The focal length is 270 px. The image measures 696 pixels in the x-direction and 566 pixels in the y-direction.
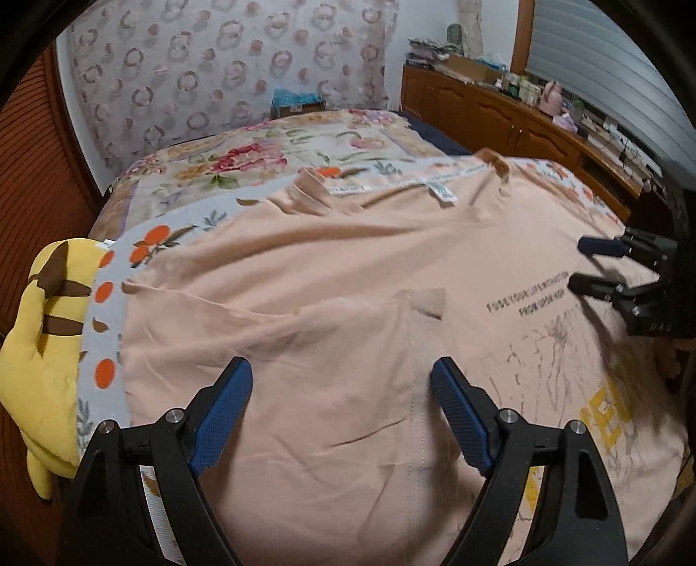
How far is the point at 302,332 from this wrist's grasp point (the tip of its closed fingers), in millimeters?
24

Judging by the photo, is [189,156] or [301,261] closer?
[301,261]

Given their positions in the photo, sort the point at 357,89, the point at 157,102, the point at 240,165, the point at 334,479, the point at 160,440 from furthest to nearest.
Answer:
the point at 357,89, the point at 157,102, the point at 240,165, the point at 334,479, the point at 160,440

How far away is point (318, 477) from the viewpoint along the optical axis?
0.09 metres

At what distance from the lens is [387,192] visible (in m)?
0.20

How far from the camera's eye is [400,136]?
0.94 metres

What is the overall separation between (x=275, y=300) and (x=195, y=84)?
1839 millimetres

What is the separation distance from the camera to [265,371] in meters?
0.12

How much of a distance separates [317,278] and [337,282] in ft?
0.04

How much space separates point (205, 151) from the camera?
0.86 m

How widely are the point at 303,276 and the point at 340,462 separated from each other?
99 mm

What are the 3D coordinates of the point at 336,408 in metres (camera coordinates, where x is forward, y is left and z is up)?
(0.111, 0.002, -0.051)

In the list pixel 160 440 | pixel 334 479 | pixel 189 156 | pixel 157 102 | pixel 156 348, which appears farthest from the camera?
pixel 157 102

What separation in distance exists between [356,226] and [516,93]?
1.85 meters

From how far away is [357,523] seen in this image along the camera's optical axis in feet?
0.27

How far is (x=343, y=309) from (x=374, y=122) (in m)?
1.18

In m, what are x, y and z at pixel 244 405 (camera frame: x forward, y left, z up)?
(0.110, 0.044, -0.051)

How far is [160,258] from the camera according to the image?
154 mm

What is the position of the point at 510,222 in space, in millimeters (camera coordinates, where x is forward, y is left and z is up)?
(194, -146, 61)

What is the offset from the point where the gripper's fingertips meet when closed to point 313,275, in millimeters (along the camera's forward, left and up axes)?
(22, 15, 45)

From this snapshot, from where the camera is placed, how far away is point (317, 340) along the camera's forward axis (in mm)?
130

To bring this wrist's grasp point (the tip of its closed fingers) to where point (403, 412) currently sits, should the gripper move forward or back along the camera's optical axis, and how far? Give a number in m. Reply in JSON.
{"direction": "back", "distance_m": 0.020}

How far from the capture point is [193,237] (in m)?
0.18

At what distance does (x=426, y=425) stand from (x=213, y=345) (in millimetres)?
111

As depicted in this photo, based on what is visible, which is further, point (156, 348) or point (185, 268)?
point (185, 268)

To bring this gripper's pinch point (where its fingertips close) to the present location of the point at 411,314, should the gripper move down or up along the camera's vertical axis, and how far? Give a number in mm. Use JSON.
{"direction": "up", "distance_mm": 24}

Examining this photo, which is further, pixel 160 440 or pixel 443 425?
pixel 443 425
